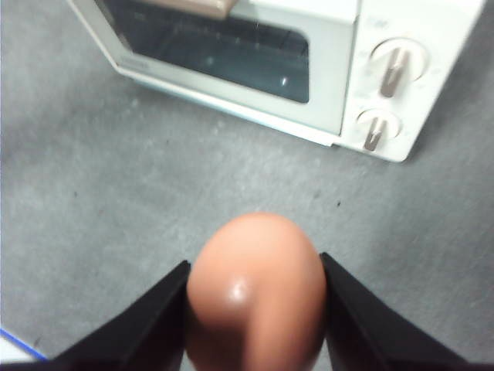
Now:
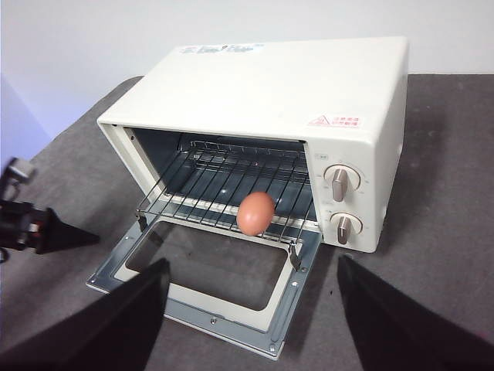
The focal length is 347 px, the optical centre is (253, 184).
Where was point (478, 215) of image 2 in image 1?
out of view
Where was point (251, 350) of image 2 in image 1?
hidden
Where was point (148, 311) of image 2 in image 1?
on the gripper
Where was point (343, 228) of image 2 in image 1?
[377, 132]
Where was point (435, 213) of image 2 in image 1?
[480, 115]
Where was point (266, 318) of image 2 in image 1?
hidden
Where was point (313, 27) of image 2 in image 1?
out of view
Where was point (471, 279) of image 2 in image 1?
out of view
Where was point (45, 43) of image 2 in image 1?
out of view
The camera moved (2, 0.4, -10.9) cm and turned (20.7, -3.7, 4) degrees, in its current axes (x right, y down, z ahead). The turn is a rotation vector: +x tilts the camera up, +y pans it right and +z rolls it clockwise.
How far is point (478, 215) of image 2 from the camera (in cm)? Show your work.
In image 1: out of view, so can't triangulate
Depth by eye ≈ 45.8 cm
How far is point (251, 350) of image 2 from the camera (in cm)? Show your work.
In image 1: hidden, so can't triangulate
Depth by eye ≈ 39.1 cm
